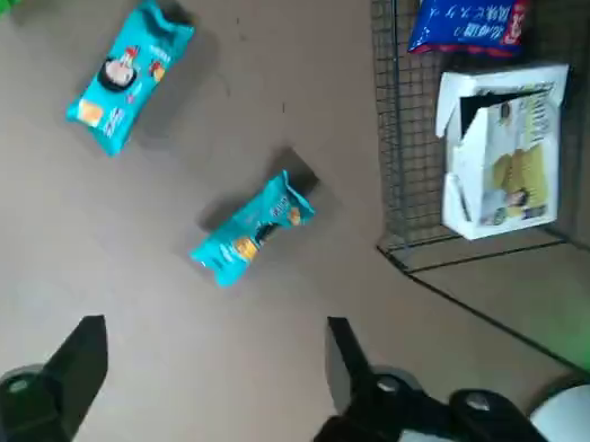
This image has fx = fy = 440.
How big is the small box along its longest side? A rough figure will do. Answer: 156 mm
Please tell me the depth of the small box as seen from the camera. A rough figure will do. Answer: 391 mm
